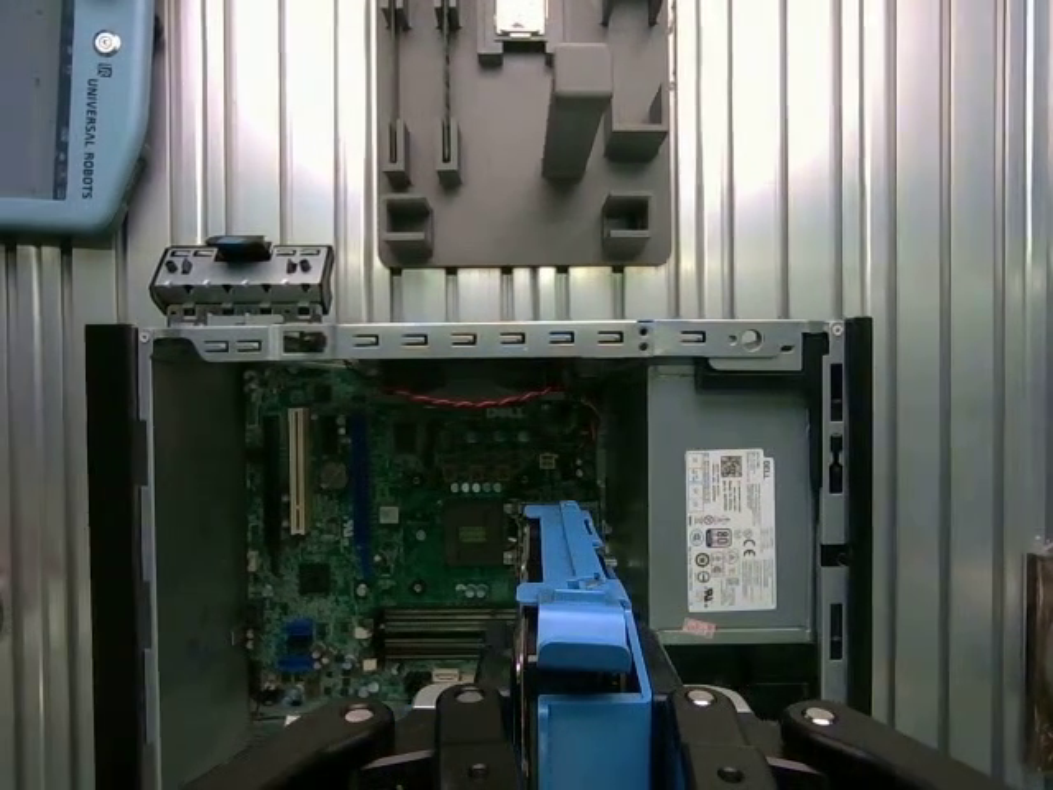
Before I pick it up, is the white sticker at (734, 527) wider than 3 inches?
nope
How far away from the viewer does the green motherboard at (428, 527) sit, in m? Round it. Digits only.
0.45
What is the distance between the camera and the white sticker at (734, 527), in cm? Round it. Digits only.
31
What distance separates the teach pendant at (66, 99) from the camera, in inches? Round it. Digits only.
17
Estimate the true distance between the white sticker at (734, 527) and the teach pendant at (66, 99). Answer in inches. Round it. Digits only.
20
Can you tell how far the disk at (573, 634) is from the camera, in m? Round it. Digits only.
0.12
